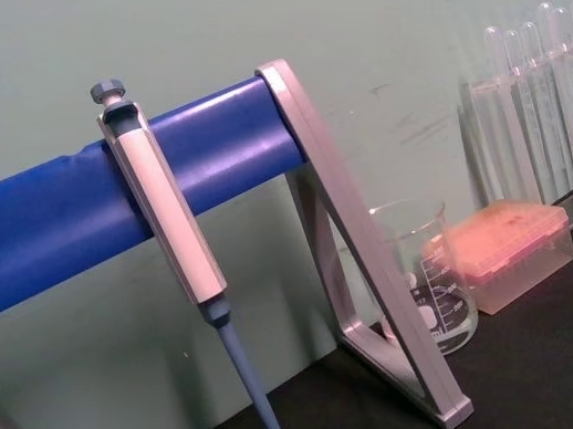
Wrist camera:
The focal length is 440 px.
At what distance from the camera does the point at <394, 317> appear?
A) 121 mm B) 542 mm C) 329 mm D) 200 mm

C) 329 mm

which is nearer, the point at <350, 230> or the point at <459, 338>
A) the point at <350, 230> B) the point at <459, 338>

A) the point at <350, 230>

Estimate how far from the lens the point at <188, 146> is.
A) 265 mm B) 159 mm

A) 265 mm

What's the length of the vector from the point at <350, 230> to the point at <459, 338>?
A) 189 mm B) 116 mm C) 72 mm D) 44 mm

A) 189 mm

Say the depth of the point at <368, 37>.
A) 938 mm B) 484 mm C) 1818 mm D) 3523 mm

B) 484 mm

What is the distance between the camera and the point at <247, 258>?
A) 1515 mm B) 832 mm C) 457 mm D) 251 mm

C) 457 mm

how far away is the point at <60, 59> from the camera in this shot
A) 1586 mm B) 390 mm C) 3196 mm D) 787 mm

B) 390 mm

